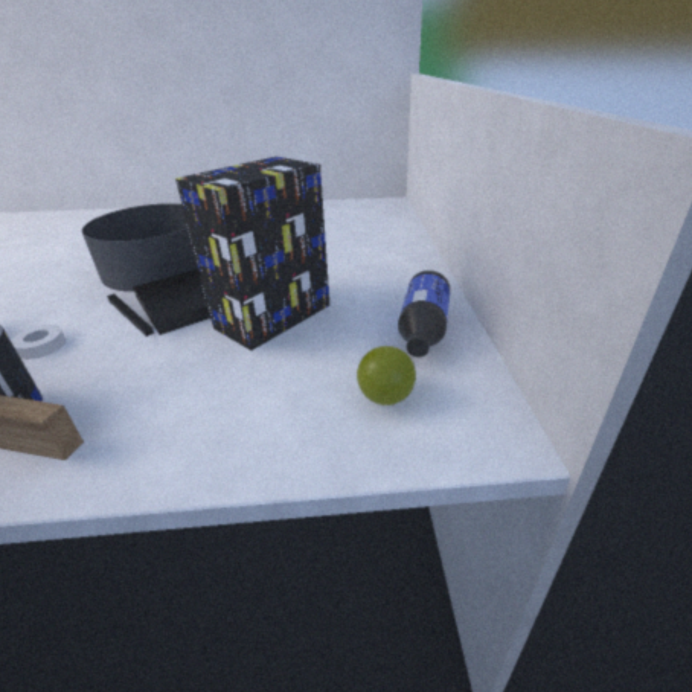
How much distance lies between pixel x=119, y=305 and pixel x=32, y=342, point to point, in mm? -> roughly 131 mm
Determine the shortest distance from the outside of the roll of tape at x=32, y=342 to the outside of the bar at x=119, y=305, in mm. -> roughly 85 mm
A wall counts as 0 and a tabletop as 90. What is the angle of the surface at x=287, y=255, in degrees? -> roughly 0°
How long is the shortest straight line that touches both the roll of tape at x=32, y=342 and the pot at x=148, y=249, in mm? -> roughly 142 mm
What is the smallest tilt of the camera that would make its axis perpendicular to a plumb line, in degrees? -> roughly 36°
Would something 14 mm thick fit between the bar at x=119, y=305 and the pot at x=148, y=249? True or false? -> true
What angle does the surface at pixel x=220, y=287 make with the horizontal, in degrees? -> roughly 90°
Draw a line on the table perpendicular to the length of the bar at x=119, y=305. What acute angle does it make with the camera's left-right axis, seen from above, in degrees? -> roughly 42°
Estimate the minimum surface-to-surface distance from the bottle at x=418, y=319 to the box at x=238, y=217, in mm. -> roughly 127 mm
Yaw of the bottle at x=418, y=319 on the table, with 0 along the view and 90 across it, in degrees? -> roughly 16°
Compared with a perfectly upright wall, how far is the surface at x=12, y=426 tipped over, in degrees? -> roughly 1°
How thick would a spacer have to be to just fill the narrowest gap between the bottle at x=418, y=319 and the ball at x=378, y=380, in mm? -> roughly 30 mm
